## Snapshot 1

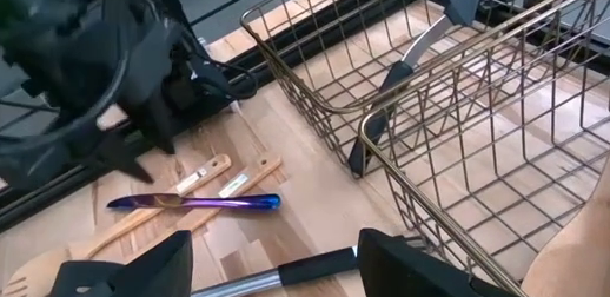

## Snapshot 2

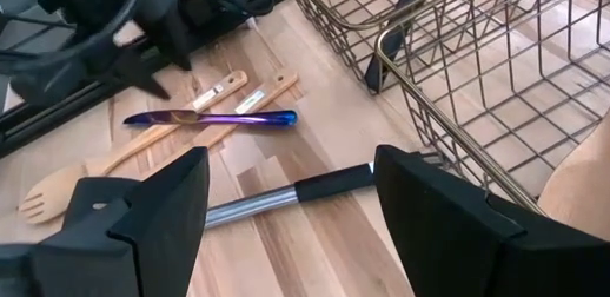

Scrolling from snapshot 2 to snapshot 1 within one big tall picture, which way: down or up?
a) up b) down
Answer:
a
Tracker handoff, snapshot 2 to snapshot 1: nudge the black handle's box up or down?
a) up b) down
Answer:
b
